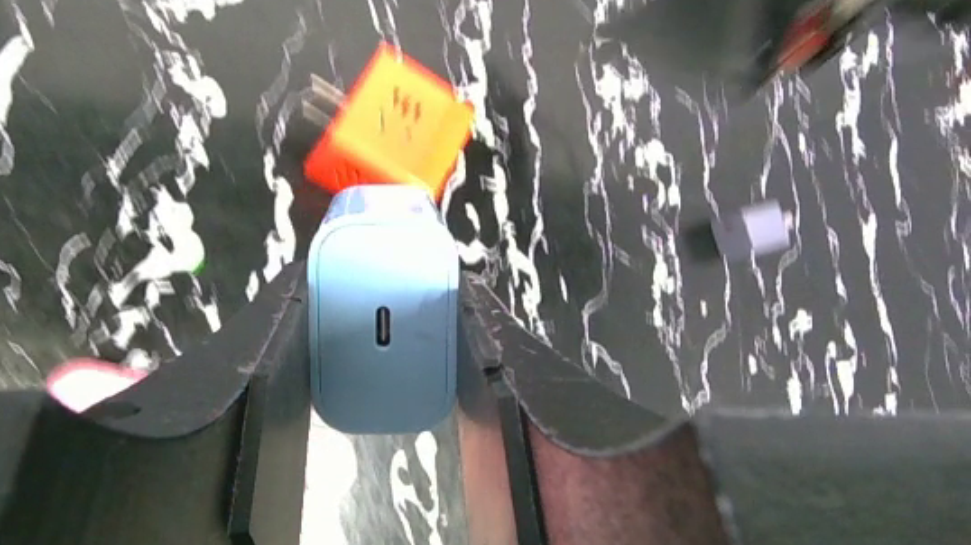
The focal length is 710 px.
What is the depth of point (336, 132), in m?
0.325
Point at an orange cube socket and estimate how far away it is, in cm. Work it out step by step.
Position in the image: (399, 130)
Edges: (342, 107), (448, 176)
Size in pixels = sqrt((448 - 342)**2 + (176 - 107)**2) = 126 px
True size ~ 6.0 cm
Depth = focal length * true size / size in pixels = 710 * 6.0 / 126 = 33.8 cm
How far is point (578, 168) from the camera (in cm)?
43.8
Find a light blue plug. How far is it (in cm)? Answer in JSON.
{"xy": [383, 269], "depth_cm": 12.8}
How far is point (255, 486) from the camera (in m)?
0.078
